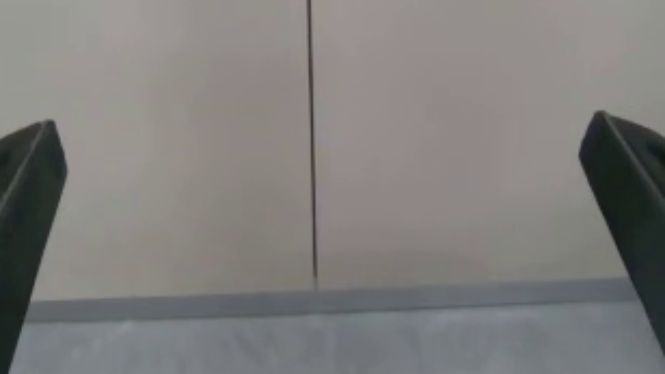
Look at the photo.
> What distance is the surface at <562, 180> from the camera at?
The surface at <562, 180> sits about 71.8 cm away.
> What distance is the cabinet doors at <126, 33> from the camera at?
The cabinet doors at <126, 33> sits about 56.3 cm away.
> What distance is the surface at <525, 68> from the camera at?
The surface at <525, 68> sits about 62.2 cm away.
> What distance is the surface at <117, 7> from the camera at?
The surface at <117, 7> sits about 54.6 cm away.
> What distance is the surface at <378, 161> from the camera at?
The surface at <378, 161> sits about 68.2 cm away.
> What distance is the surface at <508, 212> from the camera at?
The surface at <508, 212> sits about 74.5 cm away.
